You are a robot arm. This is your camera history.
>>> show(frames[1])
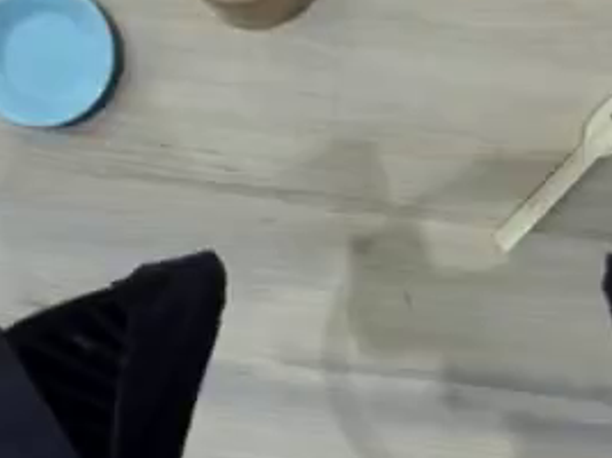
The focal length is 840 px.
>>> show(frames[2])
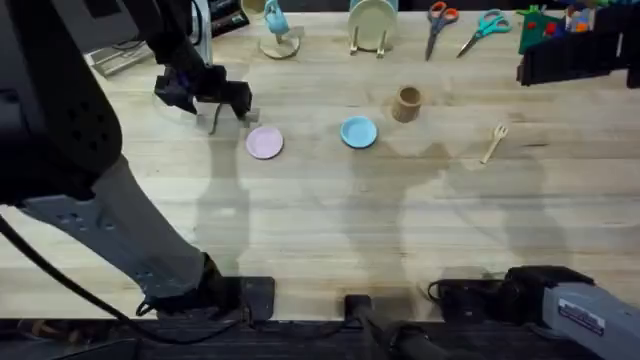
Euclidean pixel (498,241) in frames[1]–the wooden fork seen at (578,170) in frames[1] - 2 in
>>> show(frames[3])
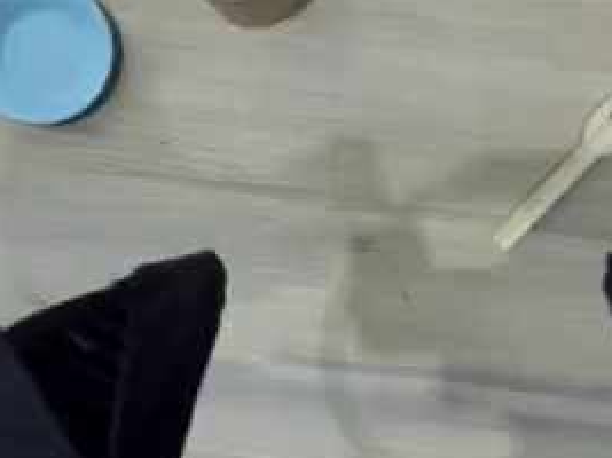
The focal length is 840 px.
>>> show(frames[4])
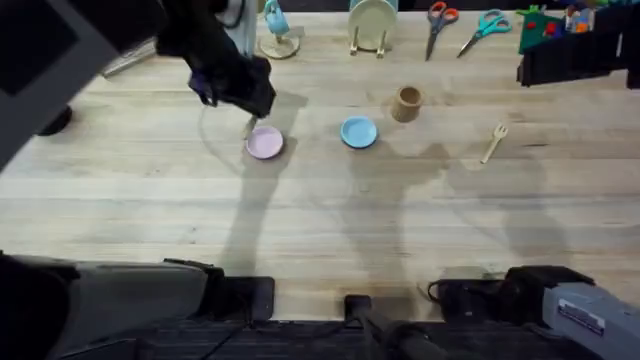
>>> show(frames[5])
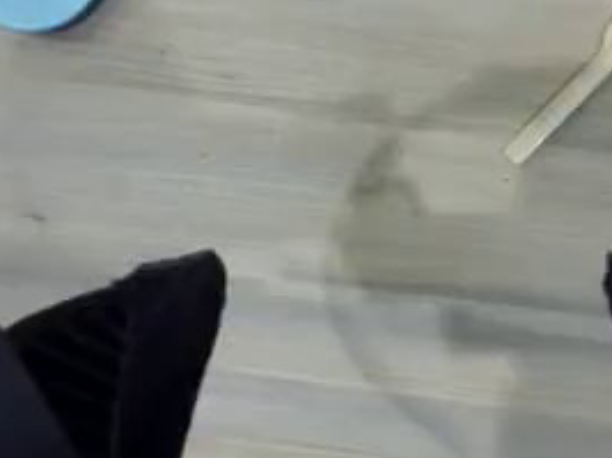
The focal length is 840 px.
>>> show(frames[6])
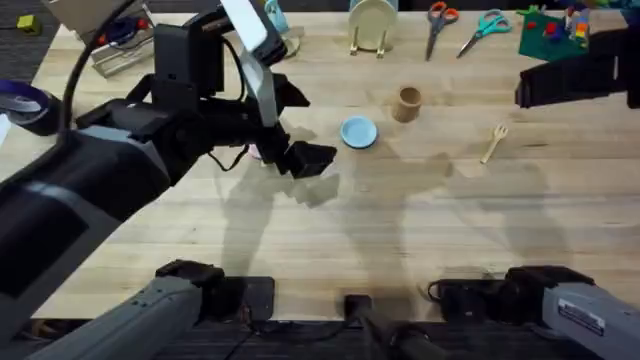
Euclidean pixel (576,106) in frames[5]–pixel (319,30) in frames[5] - 6 in
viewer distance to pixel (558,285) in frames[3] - 18 in
